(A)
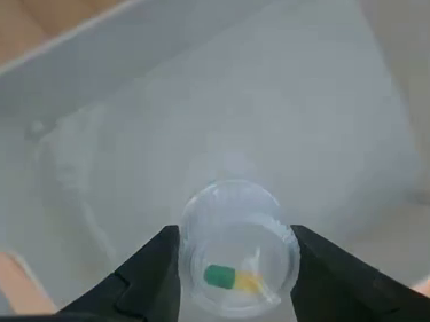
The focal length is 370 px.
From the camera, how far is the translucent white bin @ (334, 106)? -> 7.7 inches
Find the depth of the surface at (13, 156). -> 6.4 inches
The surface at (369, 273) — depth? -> 3.0 inches
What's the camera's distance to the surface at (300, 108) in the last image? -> 7.6 inches
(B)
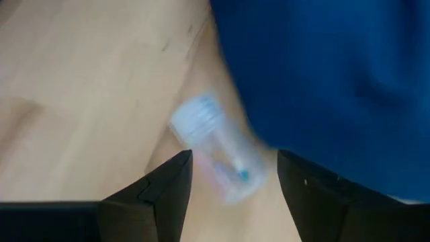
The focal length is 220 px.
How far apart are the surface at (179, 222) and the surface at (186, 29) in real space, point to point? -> 5.4 inches
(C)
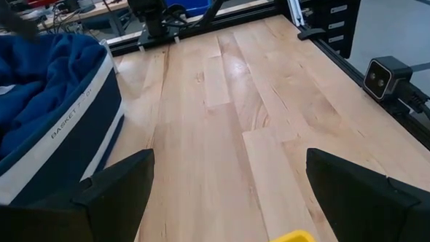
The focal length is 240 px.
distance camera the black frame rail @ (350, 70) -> 15.7 inches
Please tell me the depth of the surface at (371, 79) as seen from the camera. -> 12.9 inches
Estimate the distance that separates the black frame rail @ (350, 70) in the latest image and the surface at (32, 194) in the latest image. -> 18.4 inches
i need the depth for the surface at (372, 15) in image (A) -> 7.6 inches
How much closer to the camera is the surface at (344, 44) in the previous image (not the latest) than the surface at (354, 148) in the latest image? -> 7.2 inches
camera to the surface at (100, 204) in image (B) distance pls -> 1.4 inches
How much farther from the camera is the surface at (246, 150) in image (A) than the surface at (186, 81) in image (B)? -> 1.3 inches
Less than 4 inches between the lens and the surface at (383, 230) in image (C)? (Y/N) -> Y
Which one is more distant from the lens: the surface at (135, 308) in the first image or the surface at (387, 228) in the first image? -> the surface at (387, 228) in the first image
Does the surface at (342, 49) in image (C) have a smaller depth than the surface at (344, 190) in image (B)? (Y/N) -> N
